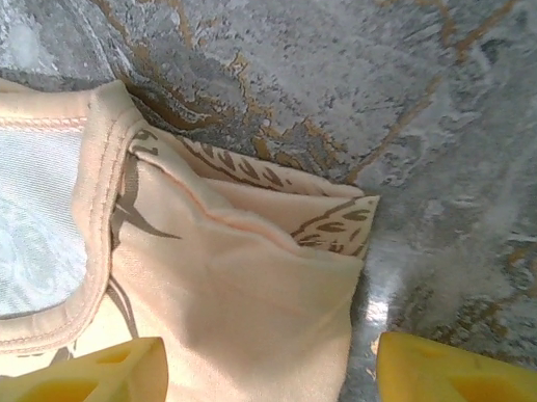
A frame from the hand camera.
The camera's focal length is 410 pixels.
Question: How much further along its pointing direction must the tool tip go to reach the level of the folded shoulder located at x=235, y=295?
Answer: 0.010 m

